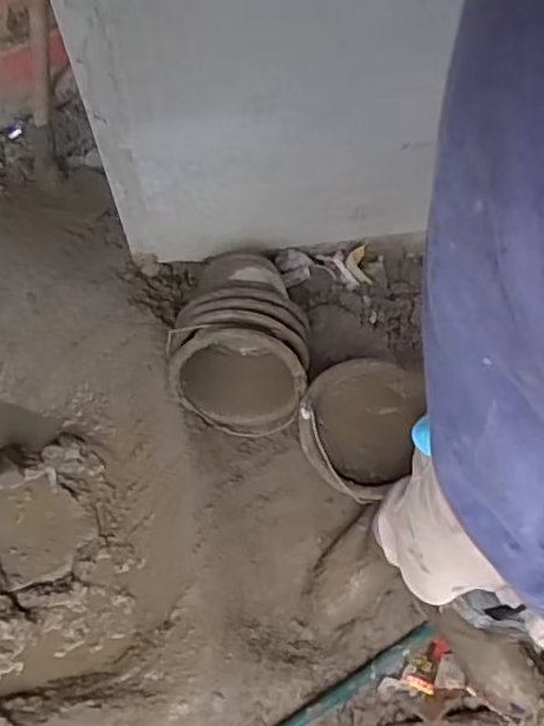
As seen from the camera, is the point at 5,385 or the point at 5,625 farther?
the point at 5,385

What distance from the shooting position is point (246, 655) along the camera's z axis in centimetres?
120.8

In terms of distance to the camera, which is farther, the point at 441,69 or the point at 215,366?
the point at 215,366

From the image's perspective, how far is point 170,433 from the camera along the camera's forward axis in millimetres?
1354

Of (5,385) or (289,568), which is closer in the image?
(289,568)

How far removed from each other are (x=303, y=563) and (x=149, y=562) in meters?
0.29

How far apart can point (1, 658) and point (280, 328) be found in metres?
0.77

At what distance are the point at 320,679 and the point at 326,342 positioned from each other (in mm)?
643

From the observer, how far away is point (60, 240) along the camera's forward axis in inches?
56.63

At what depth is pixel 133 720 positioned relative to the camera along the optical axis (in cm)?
113.9

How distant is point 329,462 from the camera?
1.25 meters

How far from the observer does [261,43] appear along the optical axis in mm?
930

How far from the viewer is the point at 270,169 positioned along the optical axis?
47.73 inches

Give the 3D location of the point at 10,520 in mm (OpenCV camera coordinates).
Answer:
(-512, 306, 1331)

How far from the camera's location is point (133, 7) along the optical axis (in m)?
0.84

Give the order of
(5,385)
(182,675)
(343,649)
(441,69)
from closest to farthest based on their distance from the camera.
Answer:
1. (441,69)
2. (182,675)
3. (343,649)
4. (5,385)

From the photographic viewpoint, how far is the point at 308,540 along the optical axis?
4.374 feet

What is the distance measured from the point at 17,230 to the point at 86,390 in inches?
14.40

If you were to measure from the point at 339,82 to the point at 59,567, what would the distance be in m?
1.00

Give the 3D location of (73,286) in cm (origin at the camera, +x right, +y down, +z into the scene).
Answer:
(-41.0, -15.8, 140.2)

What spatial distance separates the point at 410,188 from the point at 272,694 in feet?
3.17

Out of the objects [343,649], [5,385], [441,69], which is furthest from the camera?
[5,385]

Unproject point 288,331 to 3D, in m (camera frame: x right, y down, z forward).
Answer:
(0.029, -0.057, 1.238)
